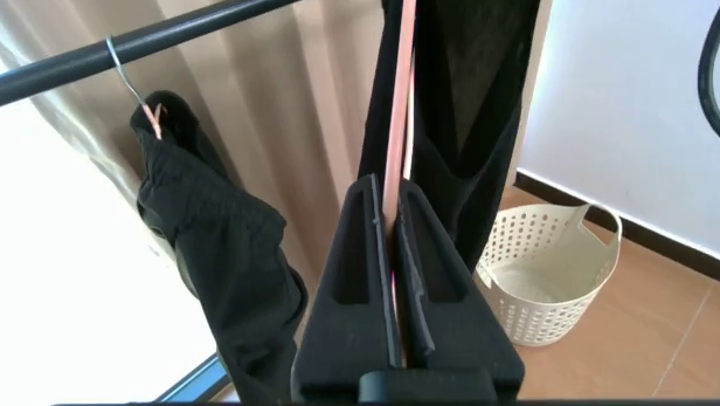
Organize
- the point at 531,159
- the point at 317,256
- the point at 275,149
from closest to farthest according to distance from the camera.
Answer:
1. the point at 275,149
2. the point at 317,256
3. the point at 531,159

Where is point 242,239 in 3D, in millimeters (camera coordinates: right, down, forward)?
(-119, 36, 384)

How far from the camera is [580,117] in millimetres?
1327

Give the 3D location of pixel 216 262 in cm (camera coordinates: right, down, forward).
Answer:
(-13.7, 5.6, 36.0)

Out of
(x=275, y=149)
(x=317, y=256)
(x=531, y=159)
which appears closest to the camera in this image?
(x=275, y=149)

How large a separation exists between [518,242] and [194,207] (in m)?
1.221

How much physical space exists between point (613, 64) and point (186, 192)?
1.318 meters

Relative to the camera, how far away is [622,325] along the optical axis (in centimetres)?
121.1

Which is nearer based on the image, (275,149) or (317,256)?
(275,149)

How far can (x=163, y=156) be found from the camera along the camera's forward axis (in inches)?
13.03

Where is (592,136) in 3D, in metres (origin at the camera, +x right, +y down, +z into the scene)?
(0.815, -0.236, 1.329)

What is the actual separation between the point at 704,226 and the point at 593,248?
0.388 metres

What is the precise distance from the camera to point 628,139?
1.244 m

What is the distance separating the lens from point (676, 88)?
107.4 centimetres

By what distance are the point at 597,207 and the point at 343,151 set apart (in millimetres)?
1076

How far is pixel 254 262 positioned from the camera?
0.398 metres

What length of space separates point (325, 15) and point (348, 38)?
6.4cm

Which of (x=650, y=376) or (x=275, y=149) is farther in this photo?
(x=650, y=376)

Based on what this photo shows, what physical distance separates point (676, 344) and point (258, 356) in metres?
1.323

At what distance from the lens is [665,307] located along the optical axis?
1.232m

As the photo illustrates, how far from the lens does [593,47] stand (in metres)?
1.183

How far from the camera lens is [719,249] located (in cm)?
120.3
